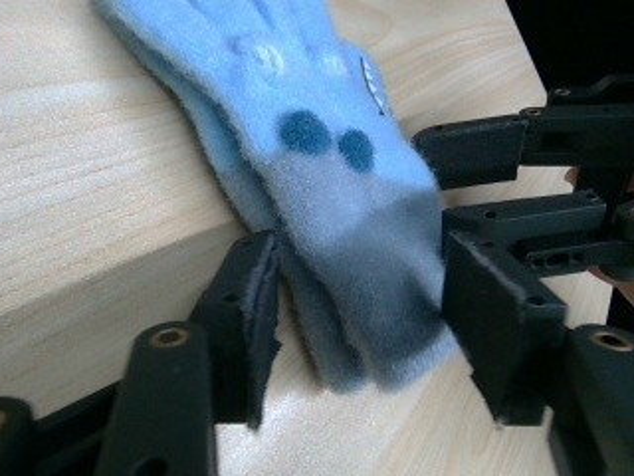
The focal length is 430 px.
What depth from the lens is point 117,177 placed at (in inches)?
3.80

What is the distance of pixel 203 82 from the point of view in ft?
0.328

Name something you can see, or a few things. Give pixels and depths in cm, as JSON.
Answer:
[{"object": "glove", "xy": [302, 108], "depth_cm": 10.9}]

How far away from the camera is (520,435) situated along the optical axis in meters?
0.185

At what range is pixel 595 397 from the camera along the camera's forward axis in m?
0.054

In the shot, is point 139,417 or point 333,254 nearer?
point 139,417

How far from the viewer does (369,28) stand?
0.611 ft

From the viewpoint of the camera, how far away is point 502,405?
0.072 meters

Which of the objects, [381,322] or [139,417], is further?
[381,322]

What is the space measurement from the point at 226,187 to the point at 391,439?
0.091 metres

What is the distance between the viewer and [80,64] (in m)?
0.097

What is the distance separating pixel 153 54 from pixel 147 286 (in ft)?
0.182

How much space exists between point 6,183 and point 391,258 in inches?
3.46

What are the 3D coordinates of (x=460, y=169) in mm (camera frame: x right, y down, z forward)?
(53, -25, 157)

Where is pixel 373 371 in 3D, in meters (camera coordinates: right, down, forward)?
(0.015, 0.035, 0.112)

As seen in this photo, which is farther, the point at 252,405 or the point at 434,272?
the point at 434,272

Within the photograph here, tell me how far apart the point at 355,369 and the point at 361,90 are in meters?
0.085

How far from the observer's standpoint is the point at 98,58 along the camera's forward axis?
10.1cm
